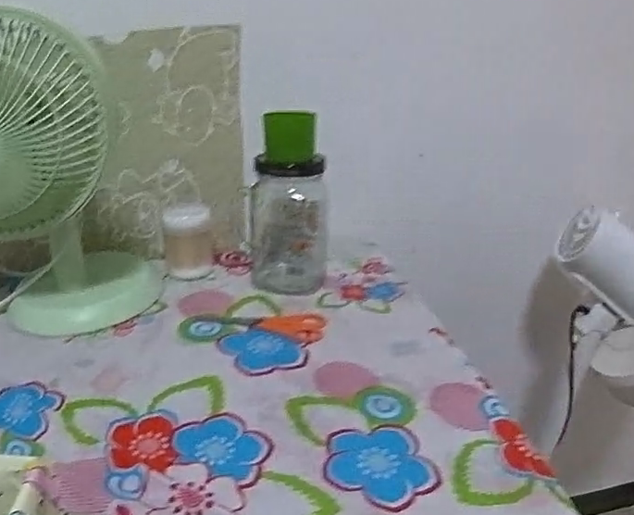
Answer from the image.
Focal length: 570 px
Operator: Depth to pixel <71, 123>, please. Answer in cm.
Robot: 41.3 centimetres
Operator: Estimate the depth separation of pixel <256, 219> relative to pixel <266, 510>. Answer in cm.
Robot: 26.6 centimetres
Operator: How far does pixel <603, 464> lie from the point of view of this shot, in cm?
Robot: 112.2 centimetres
Operator: Please identify which of pixel <156, 148> and pixel <427, 207> is nearest the camera.
Robot: pixel <156, 148>
Operator: Report the point-to-point distance between pixel <266, 510> and pixel <427, 207>. Answer in cm.
Robot: 52.5 centimetres
Operator: What's the z-distance of pixel <9, 479> from the camera, in cm?
Robot: 22.1 centimetres
Operator: What's the 3D distance pixel <71, 123> to pixel <9, 479>, in cm?
Robot: 28.9 centimetres
